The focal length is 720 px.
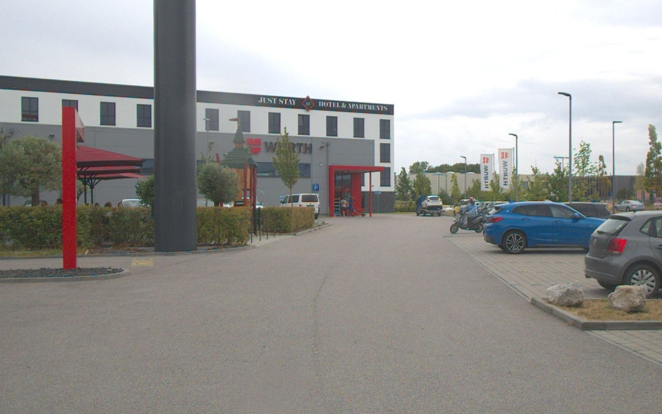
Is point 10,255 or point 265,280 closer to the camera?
point 265,280

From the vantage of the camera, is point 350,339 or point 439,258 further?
point 439,258

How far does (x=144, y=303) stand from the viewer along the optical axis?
11037 millimetres

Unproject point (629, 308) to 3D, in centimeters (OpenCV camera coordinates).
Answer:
(420, 136, 986)

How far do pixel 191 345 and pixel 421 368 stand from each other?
269cm

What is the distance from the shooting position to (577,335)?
8.50 meters

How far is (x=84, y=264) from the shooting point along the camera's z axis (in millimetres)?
17364

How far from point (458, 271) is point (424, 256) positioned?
12.5 feet

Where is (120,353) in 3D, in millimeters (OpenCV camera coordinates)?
(-2176, 1445, 7522)

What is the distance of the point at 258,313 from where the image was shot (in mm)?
10120

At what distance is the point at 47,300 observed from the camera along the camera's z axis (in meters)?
11.4

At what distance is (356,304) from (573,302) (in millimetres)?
3255

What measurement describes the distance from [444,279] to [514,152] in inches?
2376

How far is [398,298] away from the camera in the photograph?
11697mm

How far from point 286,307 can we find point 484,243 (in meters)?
16.5

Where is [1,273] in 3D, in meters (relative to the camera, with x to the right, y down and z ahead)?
(-6.77, 1.30, 15.06)

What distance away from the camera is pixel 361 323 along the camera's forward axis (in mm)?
9261

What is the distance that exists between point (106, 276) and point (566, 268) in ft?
34.2

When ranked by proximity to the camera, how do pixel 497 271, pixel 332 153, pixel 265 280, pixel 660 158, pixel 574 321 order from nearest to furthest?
pixel 574 321 < pixel 265 280 < pixel 497 271 < pixel 660 158 < pixel 332 153

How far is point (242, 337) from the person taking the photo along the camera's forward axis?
27.3 feet

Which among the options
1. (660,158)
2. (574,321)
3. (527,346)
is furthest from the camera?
(660,158)

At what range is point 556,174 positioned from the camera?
53985 mm

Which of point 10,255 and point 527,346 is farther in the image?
point 10,255
